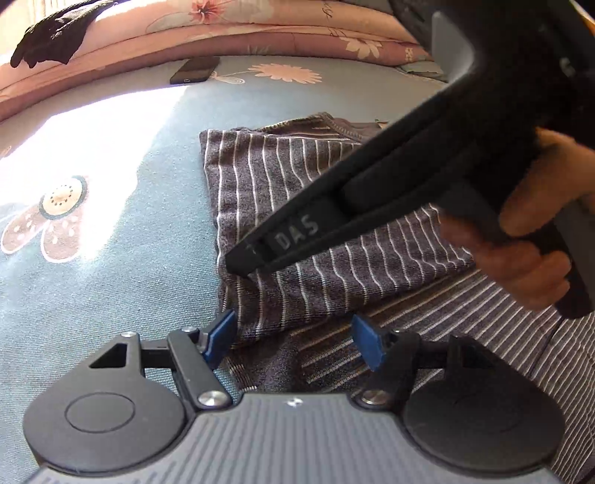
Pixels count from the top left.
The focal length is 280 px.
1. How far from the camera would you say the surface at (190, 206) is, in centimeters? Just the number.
22.6
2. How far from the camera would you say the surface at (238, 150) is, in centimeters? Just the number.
25.8
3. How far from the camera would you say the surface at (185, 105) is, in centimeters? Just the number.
34.6
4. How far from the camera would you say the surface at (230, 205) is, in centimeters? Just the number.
20.9
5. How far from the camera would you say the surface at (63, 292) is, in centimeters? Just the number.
15.7
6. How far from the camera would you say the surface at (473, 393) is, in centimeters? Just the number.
5.4
